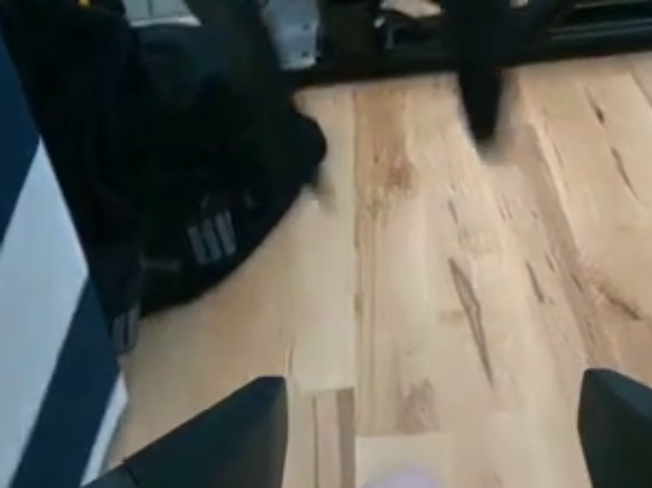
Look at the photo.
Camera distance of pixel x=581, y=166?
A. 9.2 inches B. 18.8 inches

B.

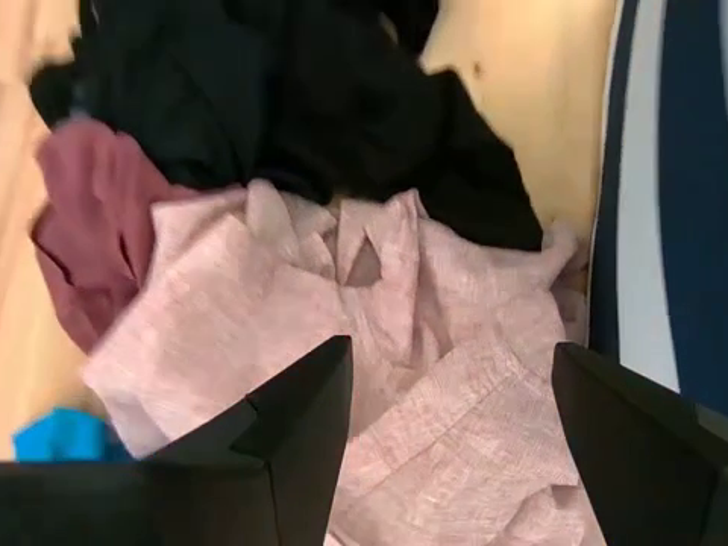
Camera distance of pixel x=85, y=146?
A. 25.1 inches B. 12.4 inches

B.

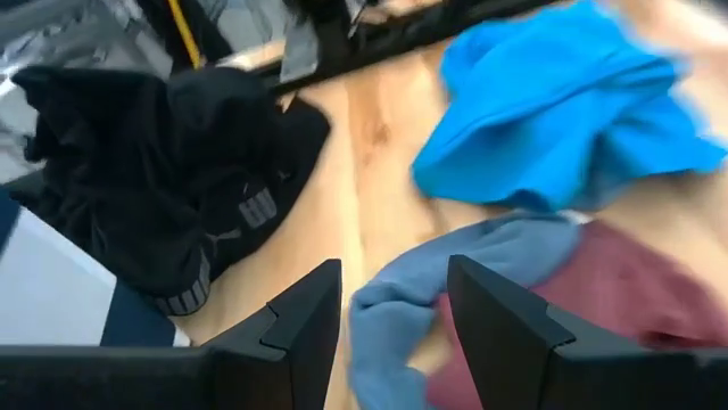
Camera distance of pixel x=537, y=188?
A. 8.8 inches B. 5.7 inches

A.

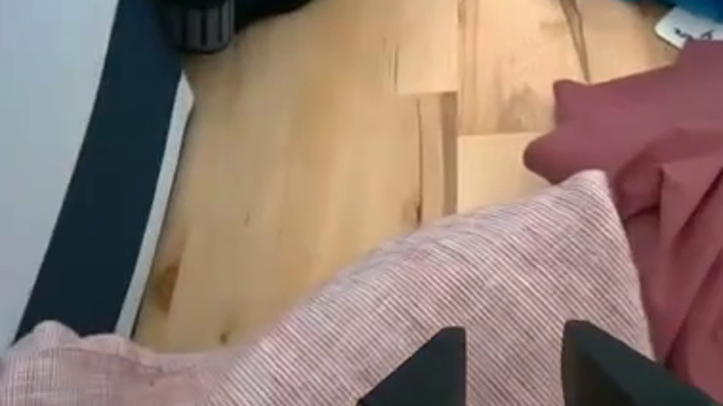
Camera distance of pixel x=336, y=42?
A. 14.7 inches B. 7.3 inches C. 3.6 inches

A.

